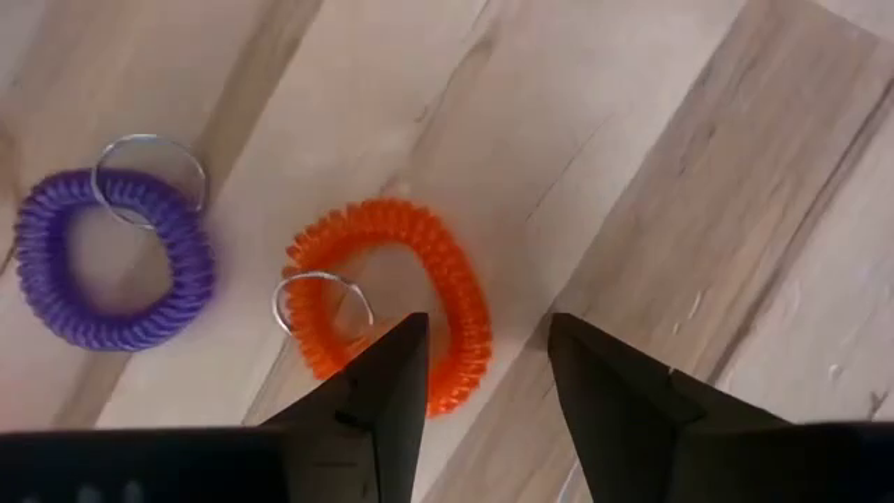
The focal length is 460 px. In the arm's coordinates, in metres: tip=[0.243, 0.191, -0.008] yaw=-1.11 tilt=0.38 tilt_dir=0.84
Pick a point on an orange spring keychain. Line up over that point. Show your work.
Orange spring keychain: pixel (398, 302)
Where the gripper would land: (496, 330)
Error right in the picture ≈ -0.024 m
Error up in the picture ≈ 0.006 m
Picture right, in the arm's axes = (cos(yaw), sin(yaw)) = (cos(-1.11), sin(-1.11)) = (0.445, -0.896)
Picture up, in the arm's axes = (-sin(yaw), cos(yaw)) = (0.896, 0.445)
Move = error right × picture right + error up × picture up = -0.024 × (0.445, -0.896) + 0.006 × (0.896, 0.445) = (-0.005, 0.024) m
Target = tip + move = (0.243, 0.191) + (-0.005, 0.024) = (0.238, 0.215) m
Length of the move = √((-0.005)² + 0.024²) = 0.025 m
Already lined up (within 0.02 m)? 0.025 ≥ 0.02, so no
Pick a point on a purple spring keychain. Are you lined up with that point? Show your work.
Purple spring keychain: pixel (112, 259)
Where the gripper would land: (496, 330)
Error right in the picture ≈ -0.104 m
Error up in the picture ≈ 0.016 m
Picture right, in the arm's axes = (cos(yaw), sin(yaw)) = (cos(-1.11), sin(-1.11)) = (0.445, -0.896)
Picture up, in the arm's axes = (-sin(yaw), cos(yaw)) = (0.896, 0.445)
Move = error right × picture right + error up × picture up = -0.104 × (0.445, -0.896) + 0.016 × (0.896, 0.445) = (-0.032, 0.100) m
Target = tip + move = (0.243, 0.191) + (-0.032, 0.100) = (0.211, 0.291) m
Length of the move = √((-0.032)² + 0.100²) = 0.105 m
Lined up (within 0.02 m)? 0.105 ≥ 0.02, so no
